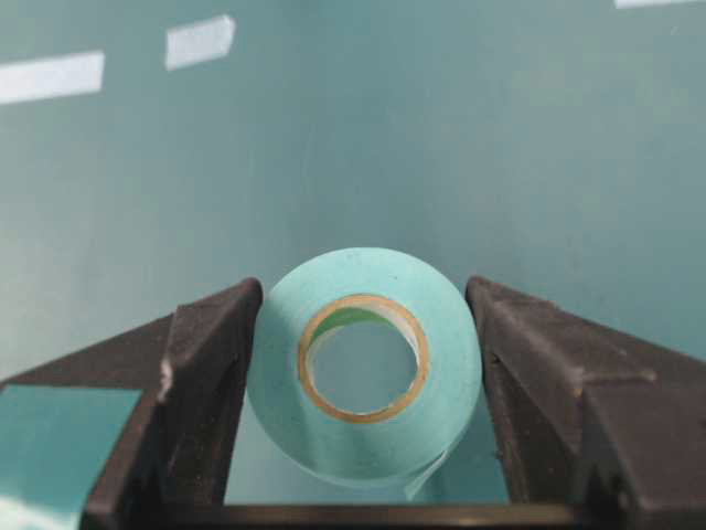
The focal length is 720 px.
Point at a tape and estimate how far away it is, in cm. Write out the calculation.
Pixel: (395, 444)
Edge pixels: (347, 485), (385, 250)
Apparent span = √((385 − 347)² + (485 − 250)²) = 238 px
Physical span ≈ 5.3 cm
Depth = focal length × physical span / apparent span = 720 × 5.3 / 238 = 16.0 cm
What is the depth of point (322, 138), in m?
0.25
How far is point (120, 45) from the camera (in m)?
0.28
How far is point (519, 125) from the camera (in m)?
0.24
